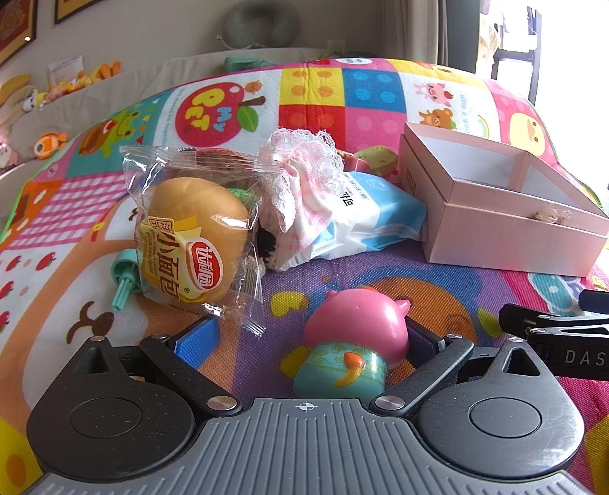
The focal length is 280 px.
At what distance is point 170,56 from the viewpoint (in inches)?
36.95

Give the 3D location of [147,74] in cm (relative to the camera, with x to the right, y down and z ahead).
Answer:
(-63.0, -70.7, 83.6)

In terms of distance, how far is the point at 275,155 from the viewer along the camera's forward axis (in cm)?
13.9

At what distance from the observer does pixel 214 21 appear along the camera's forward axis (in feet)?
2.858

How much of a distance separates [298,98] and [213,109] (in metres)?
0.131

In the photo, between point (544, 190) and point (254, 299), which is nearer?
point (254, 299)

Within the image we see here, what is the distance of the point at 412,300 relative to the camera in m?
0.174

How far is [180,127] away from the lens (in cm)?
37.9

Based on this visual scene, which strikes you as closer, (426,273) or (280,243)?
(280,243)

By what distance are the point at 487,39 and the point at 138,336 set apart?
5.556 ft

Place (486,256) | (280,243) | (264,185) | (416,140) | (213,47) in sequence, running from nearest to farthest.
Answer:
(264,185)
(280,243)
(486,256)
(416,140)
(213,47)

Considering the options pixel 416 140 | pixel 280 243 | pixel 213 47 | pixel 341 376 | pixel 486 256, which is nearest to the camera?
pixel 341 376

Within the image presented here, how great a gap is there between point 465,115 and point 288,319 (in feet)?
1.499

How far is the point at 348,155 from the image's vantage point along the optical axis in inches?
11.26

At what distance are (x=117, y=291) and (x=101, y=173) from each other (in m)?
0.339

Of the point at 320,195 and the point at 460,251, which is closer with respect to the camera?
the point at 320,195

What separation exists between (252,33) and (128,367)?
1214 millimetres

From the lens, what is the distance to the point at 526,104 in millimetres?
402

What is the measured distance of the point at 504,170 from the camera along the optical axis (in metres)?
0.314

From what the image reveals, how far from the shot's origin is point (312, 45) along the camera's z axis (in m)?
0.966

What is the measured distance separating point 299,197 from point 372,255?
3.67 inches

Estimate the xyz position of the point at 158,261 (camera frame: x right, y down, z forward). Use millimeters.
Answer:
(-72, 4, 124)

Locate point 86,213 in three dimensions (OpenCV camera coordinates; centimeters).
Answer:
(-27.6, -4.8, 27.7)
